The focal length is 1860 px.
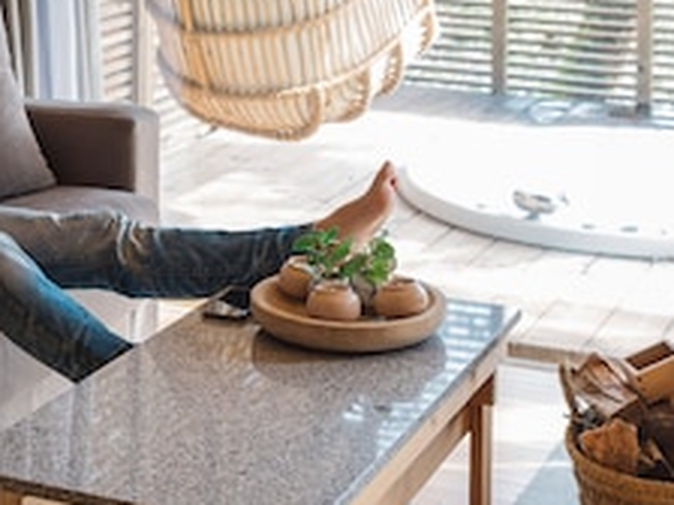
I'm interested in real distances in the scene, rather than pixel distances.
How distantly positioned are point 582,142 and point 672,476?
10.6ft

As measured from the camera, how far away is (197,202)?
5.32 m

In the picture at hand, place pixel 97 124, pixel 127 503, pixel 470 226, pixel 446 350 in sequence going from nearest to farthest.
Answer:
pixel 127 503
pixel 446 350
pixel 97 124
pixel 470 226

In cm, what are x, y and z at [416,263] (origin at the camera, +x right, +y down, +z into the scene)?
(20, 3, 474)

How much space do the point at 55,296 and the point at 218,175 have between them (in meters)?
2.74

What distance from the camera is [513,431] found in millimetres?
3623

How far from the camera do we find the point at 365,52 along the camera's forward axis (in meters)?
4.48

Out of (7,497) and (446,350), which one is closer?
(7,497)

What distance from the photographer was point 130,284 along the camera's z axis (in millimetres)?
3199

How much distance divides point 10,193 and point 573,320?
139cm

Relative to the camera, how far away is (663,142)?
6169 mm

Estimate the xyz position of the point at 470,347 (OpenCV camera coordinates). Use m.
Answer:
(0.19, 0.14, 2.77)

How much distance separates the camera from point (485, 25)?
694cm

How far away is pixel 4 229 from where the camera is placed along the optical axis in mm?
3207

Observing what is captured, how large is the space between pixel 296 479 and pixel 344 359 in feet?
1.49

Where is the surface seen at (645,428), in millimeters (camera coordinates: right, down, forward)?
(482, 275, 3017)

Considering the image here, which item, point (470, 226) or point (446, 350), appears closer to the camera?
point (446, 350)

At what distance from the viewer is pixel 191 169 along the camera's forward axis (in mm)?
5714

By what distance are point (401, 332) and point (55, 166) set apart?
1.28m

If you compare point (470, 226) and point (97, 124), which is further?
point (470, 226)

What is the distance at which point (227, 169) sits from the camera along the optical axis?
18.7 ft

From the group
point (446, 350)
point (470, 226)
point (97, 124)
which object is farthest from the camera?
point (470, 226)

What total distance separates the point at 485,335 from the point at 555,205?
93.1 inches
